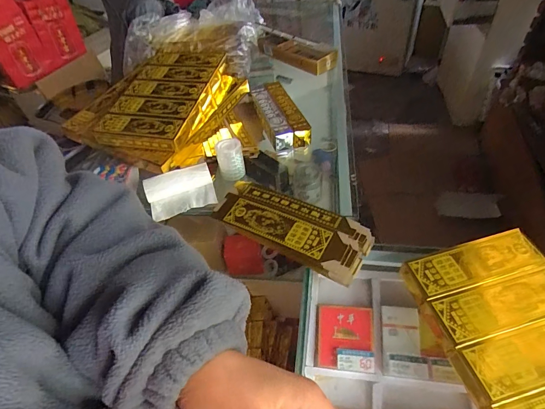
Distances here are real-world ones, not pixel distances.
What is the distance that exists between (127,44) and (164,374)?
1.01 meters

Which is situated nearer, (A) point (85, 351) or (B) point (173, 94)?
(A) point (85, 351)

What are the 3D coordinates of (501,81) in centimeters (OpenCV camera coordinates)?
(104.4, -56.3, 152.8)

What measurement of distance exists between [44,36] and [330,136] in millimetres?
1757

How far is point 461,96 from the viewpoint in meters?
1.72

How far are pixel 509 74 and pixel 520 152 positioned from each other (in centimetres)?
39.2

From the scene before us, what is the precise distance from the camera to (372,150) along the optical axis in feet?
5.62

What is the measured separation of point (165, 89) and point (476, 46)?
1.60 m

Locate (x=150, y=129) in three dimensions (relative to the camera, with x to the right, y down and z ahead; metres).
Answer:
(-0.236, -0.145, 0.650)

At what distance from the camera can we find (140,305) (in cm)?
20.3

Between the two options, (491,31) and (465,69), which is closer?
(491,31)

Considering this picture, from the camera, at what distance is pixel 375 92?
1.80 m

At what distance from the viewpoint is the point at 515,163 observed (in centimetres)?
138.2

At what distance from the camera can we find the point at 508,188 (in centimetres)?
140.2

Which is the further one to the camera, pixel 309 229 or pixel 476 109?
pixel 476 109

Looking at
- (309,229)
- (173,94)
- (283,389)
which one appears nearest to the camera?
(283,389)

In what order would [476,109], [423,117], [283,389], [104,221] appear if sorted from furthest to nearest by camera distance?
[423,117] → [476,109] → [104,221] → [283,389]

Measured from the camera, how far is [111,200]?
284 mm

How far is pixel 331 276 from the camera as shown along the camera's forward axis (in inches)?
19.26

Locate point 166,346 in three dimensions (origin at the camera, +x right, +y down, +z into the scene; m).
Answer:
(-0.061, 0.082, 0.194)

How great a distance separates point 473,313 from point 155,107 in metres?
0.66

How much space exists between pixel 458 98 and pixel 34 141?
193.2 centimetres

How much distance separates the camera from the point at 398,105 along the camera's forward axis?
177.2 centimetres
